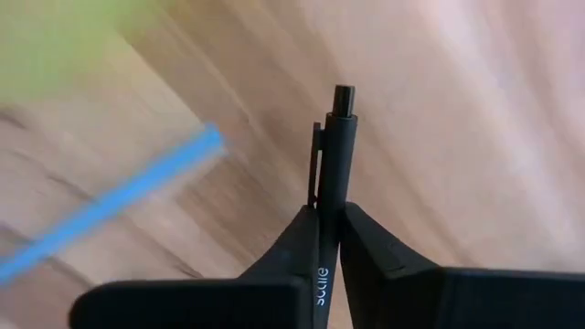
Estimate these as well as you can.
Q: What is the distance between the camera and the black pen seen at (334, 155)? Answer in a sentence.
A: Relative to the camera, the black pen seen at (334, 155) sits at a depth of 9.2 centimetres.
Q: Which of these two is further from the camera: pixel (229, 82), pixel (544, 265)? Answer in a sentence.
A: Measured from the camera, the farther of pixel (229, 82) and pixel (544, 265) is pixel (544, 265).
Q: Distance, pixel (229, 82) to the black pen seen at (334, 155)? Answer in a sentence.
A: Measured point to point, pixel (229, 82) and the black pen seen at (334, 155) are 4.9 centimetres apart.
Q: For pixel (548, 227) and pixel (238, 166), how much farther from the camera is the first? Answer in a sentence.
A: The depth of pixel (548, 227) exceeds that of pixel (238, 166) by 2.3 centimetres.
